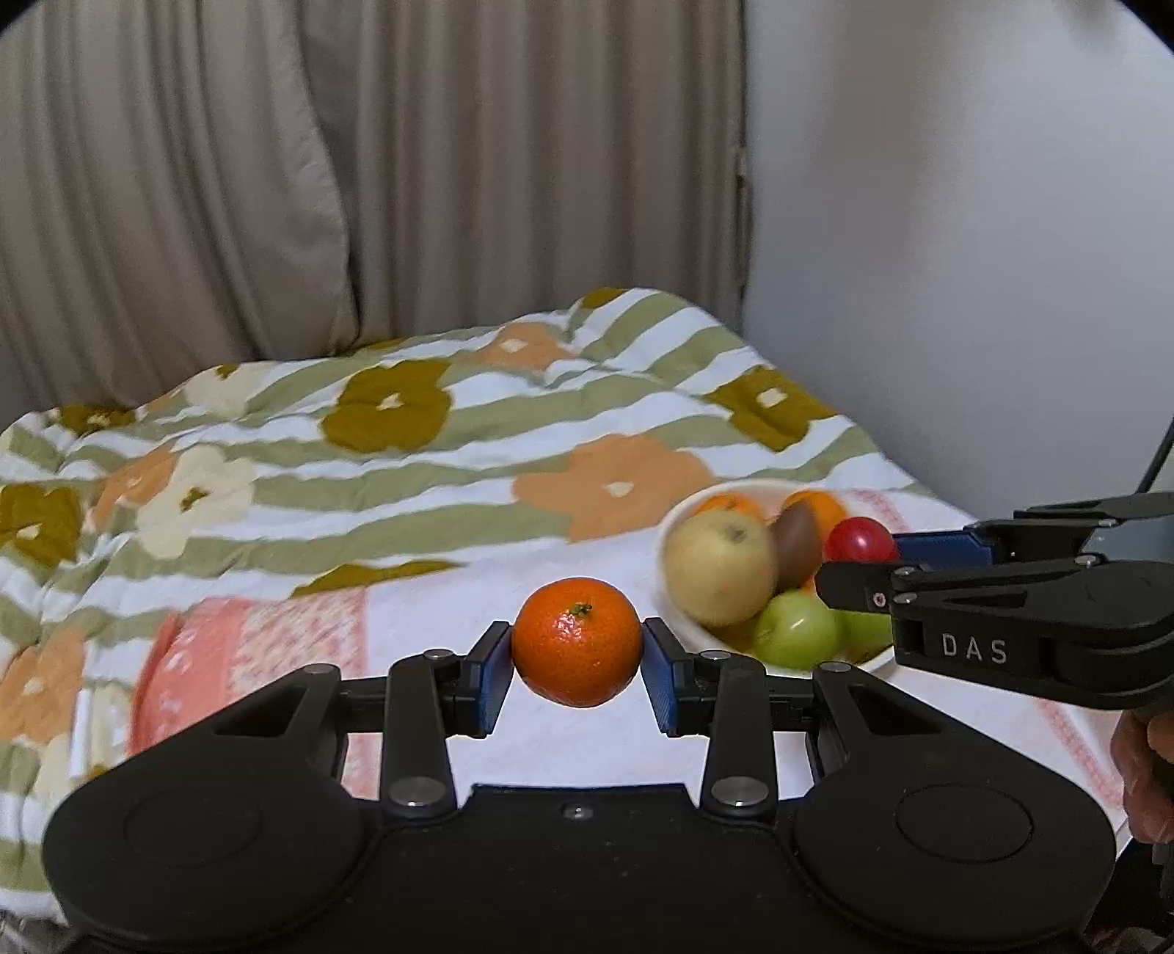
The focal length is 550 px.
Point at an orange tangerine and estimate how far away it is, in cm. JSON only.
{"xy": [577, 641], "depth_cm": 13.2}
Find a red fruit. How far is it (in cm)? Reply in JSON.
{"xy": [861, 540], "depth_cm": 19.1}
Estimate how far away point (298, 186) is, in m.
0.86
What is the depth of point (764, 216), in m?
1.22
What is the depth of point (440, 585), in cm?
40.3
